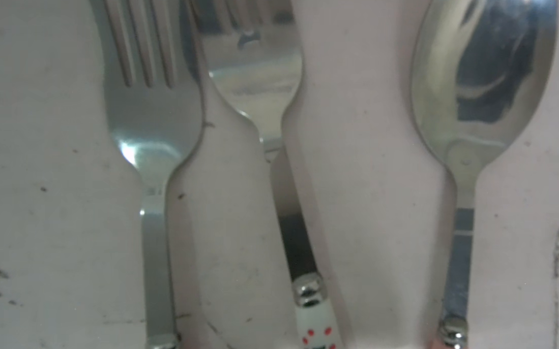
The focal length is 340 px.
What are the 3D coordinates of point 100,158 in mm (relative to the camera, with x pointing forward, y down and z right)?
(98, -3, -43)

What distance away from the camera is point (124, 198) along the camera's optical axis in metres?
0.099

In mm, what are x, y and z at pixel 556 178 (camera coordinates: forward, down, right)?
(86, 1, 80)

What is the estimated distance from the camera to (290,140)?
92mm

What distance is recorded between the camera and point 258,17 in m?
0.088

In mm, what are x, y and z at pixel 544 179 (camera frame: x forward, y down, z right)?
(86, 1, 77)

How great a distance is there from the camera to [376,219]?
0.304 feet

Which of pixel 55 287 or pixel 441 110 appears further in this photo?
pixel 55 287

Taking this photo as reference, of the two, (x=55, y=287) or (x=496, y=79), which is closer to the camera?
(x=496, y=79)

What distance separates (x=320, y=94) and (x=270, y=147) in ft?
0.060

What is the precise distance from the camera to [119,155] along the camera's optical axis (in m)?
0.097

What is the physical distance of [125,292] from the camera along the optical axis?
0.103 metres

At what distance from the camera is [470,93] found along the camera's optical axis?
0.079m

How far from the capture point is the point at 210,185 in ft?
0.315

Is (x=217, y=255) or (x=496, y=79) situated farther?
(x=217, y=255)

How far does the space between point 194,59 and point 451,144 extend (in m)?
0.068

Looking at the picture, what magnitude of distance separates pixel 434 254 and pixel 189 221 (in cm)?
6.9

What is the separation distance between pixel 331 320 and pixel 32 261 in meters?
0.080

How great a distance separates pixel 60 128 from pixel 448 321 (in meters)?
0.112

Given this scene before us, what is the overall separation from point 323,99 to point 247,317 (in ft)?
0.202

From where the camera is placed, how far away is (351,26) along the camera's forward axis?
8.7cm
